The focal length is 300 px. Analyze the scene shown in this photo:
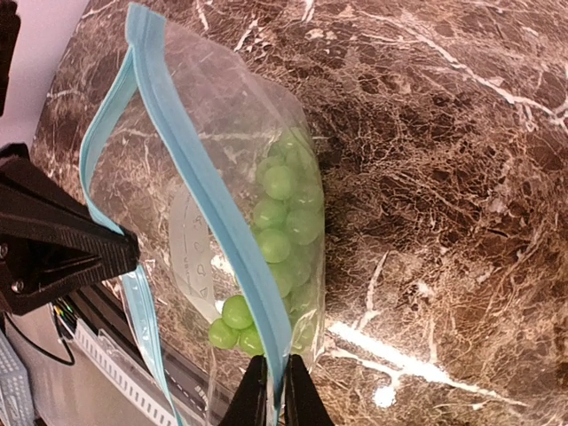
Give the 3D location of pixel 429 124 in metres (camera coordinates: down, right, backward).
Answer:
(-0.065, 0.112, -0.196)

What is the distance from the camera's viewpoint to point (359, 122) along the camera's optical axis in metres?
0.217

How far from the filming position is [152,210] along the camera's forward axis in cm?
29.3

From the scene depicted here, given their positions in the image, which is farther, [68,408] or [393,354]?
[68,408]

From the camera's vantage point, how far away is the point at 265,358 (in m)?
0.088

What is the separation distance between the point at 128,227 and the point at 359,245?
0.242m

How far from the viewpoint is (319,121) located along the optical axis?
230mm

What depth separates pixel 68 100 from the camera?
1.269 feet

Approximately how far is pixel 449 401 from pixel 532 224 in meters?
0.147

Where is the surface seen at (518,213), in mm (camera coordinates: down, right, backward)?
(0, 173, -169)

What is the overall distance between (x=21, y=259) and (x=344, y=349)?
21.9 cm

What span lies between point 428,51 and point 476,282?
0.583 ft

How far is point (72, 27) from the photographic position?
411mm

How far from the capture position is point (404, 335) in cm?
19.9

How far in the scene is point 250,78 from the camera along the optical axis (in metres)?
0.251

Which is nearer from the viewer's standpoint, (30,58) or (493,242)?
(493,242)

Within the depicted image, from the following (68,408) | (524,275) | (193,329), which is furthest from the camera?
(68,408)
